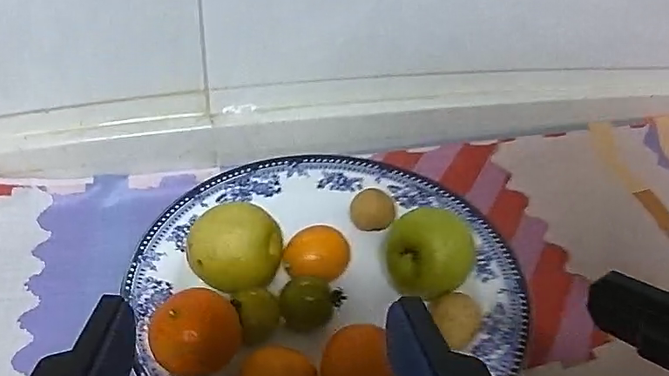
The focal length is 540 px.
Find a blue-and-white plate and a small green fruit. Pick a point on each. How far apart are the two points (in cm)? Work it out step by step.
Blue-and-white plate: at (516, 319), depth ≈ 24.3 cm
Small green fruit: at (308, 302), depth ≈ 24.8 cm
Difference in the image plane ≈ 10.8 cm
Depth difference = 24.8 - 24.3 = 0.5 cm
Total distance = √(difference in the image plane² + depth difference²) = √(10.8² + 0.5²) = 10.8 cm
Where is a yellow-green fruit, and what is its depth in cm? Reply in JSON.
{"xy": [234, 245], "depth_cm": 25.8}
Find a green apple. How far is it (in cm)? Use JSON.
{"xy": [429, 247], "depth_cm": 25.0}
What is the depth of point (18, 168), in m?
0.335
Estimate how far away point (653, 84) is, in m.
0.380
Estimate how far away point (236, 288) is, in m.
0.258
